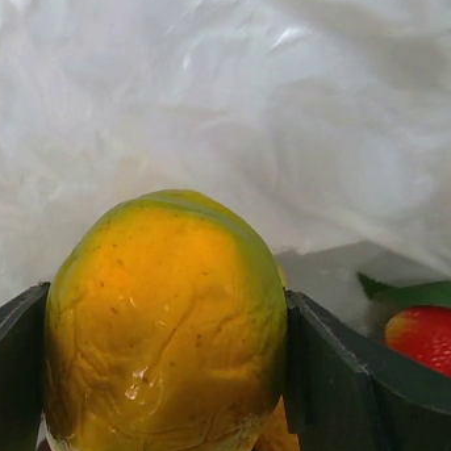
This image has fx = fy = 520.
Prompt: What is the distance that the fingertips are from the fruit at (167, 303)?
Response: 0.049m.

